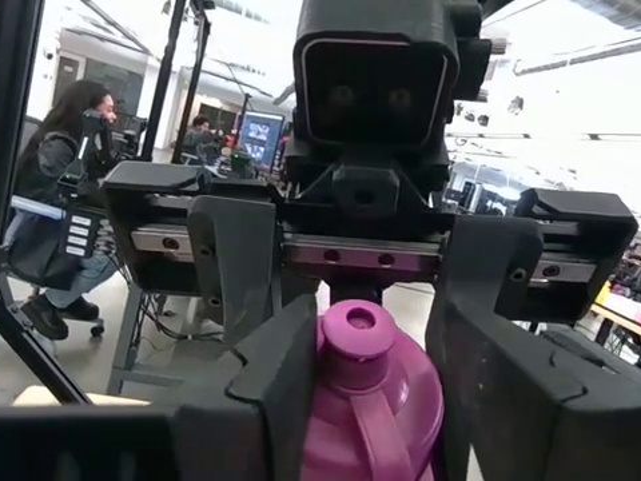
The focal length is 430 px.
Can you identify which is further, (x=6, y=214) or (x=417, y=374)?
(x=6, y=214)

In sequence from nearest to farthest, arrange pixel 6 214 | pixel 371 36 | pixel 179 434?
1. pixel 179 434
2. pixel 371 36
3. pixel 6 214

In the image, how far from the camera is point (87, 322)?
101.17 inches

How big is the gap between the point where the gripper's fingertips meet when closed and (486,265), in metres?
0.043

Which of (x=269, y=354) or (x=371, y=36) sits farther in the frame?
(x=371, y=36)

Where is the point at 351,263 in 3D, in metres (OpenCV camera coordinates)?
(0.012, 0.008, 0.157)

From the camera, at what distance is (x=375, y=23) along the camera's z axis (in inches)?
5.14

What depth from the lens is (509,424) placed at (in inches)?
2.84

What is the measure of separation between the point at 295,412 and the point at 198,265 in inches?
3.47

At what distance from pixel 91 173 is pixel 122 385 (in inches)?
37.69

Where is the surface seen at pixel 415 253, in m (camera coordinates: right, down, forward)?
(0.034, 0.004, 0.152)

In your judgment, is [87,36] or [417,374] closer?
[417,374]

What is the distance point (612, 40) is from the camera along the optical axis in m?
3.818

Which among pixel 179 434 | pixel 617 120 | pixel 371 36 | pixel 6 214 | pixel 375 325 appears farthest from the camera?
pixel 617 120

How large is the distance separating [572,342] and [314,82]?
12.084 feet

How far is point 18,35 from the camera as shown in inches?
18.59

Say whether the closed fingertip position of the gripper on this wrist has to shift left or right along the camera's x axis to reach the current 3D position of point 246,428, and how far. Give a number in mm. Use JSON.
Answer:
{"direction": "left", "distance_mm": 25}

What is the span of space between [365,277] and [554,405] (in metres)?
0.106

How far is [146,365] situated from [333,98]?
2264mm

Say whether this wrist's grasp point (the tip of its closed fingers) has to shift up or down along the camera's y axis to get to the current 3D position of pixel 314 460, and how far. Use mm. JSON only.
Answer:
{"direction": "down", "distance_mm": 28}

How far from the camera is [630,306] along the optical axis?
3022 millimetres

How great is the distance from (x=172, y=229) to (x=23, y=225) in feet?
7.072

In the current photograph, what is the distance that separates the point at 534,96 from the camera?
198.51 inches

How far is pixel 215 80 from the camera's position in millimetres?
4505

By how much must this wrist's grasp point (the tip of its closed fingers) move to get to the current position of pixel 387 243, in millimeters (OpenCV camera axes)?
(8, -17, 48)

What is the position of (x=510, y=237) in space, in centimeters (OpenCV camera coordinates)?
(6.1, -0.1, 13.6)

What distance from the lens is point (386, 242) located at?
15.7 centimetres
